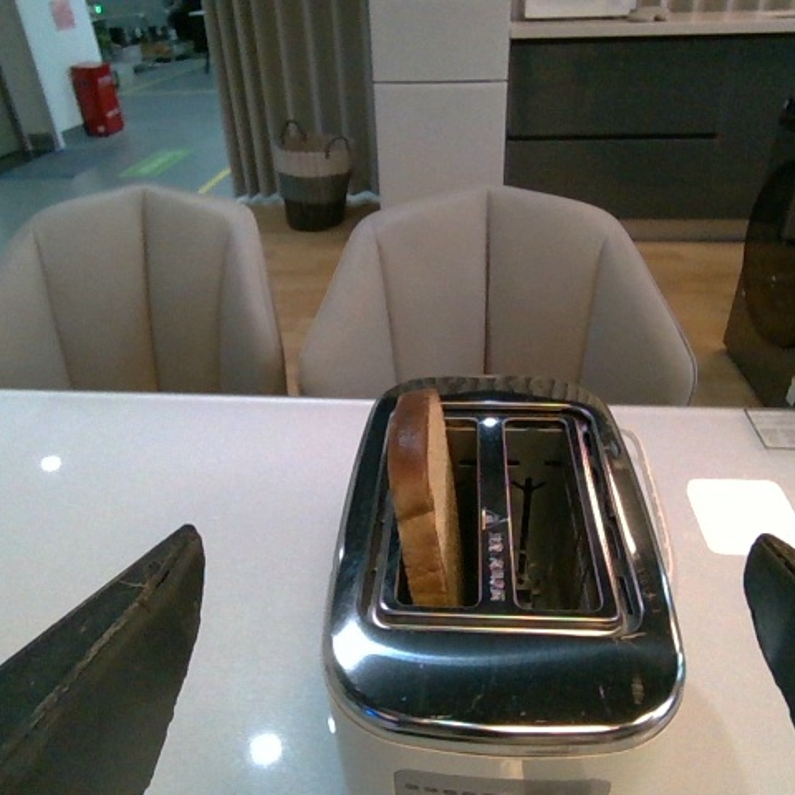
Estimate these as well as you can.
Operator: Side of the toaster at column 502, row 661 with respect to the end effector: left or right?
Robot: I'm going with right.
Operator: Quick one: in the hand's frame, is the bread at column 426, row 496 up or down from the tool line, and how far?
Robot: Move 114 mm down.
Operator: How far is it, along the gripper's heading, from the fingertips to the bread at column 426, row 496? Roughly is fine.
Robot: 161 mm forward.
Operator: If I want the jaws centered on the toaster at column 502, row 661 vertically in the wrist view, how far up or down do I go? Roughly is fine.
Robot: 148 mm down in the wrist view.
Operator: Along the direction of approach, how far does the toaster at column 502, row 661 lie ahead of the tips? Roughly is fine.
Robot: 98 mm along the approach axis.
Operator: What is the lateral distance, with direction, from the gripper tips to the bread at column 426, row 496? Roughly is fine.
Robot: Should be 5 mm to the left.
